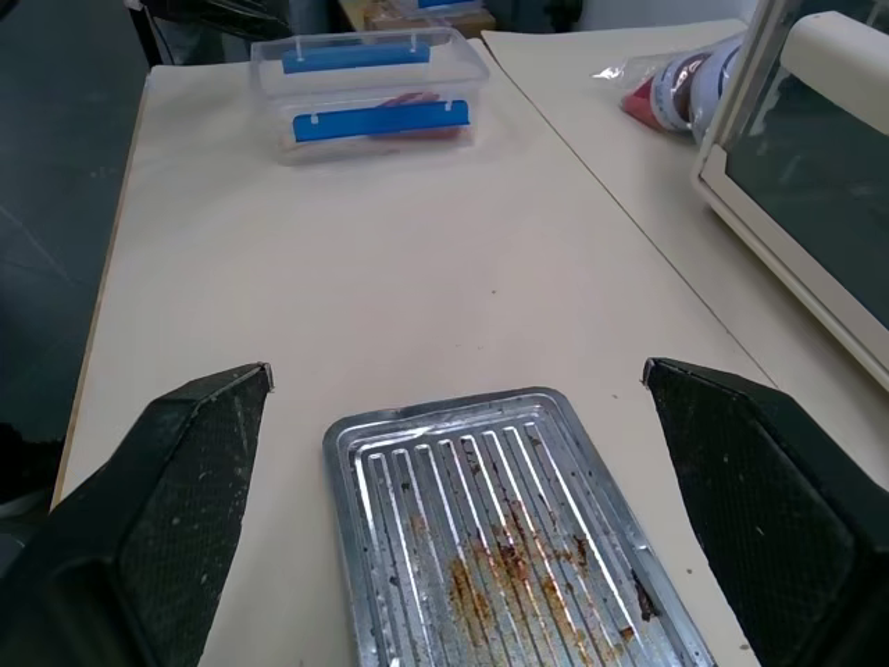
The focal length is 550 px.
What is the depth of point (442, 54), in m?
0.571
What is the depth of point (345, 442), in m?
0.279
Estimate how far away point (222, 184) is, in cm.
45.9
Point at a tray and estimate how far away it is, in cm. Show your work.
Pixel: (418, 502)
Edges: (348, 572), (637, 524)
Apparent size = √((637 - 348)² + (572 - 524)²) = 293 px
Physical size ≈ 13.6 cm
Depth = focal length × physical size / apparent size = 550 × 13.6 / 293 = 25.5 cm
